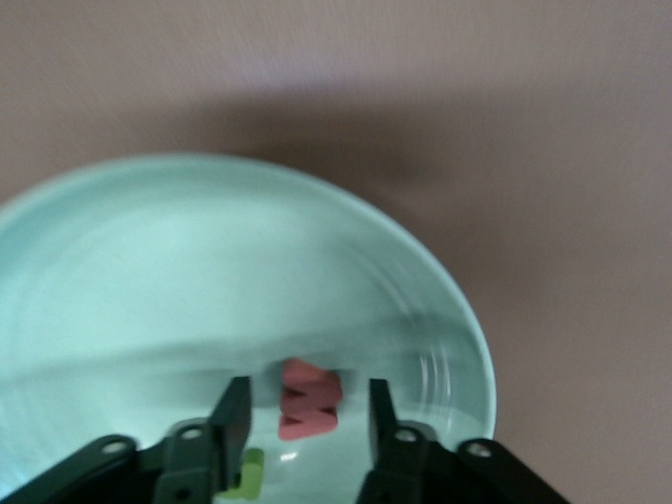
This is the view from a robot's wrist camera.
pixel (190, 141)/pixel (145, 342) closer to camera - Pixel (190, 141).
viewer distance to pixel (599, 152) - 14 centimeters.
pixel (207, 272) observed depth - 15 centimeters.
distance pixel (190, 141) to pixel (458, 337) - 12 centimeters.
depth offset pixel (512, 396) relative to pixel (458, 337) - 3 centimeters.
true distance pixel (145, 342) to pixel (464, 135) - 14 centimeters.
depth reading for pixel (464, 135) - 14 centimeters.
